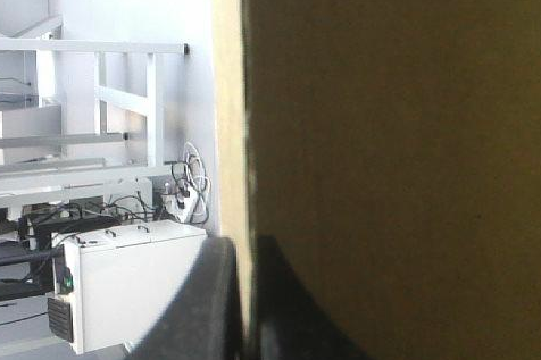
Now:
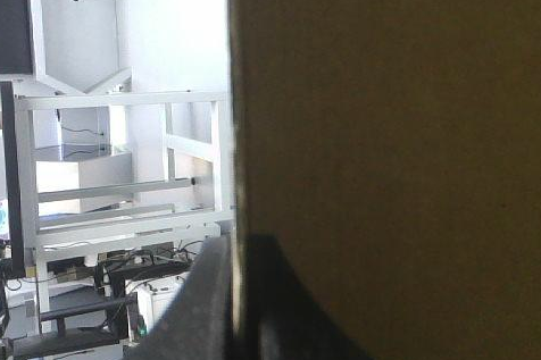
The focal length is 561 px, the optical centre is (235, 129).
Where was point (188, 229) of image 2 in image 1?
[118, 184]
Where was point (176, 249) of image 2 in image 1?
[106, 204]
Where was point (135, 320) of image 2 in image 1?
[61, 273]
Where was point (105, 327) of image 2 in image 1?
[29, 280]
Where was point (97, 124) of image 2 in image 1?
[23, 71]
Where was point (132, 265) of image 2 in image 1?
[58, 218]
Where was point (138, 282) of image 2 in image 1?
[65, 235]
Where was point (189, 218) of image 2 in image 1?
[120, 173]
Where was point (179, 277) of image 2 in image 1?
[108, 231]
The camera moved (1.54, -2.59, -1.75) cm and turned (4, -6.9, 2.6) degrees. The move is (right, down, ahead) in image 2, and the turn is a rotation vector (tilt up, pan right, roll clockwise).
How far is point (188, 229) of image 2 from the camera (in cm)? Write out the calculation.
Match in image 1: (118, 184)
Lens distortion: small
Without the rotation = (118, 184) rotated by (-4, 6.9, -2.6) degrees = (190, 226)
Shift in y = 226 - 229 = -3 px, too small to triangulate
Depth ~ 323.3 cm
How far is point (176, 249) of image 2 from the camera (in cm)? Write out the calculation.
Match in image 1: (106, 204)
Lens distortion: small
Without the rotation = (106, 204) rotated by (-4, 6.9, -2.6) degrees = (179, 247)
Shift in x = 179 - 176 = 3 px, too small to triangulate
Depth ~ 331.9 cm
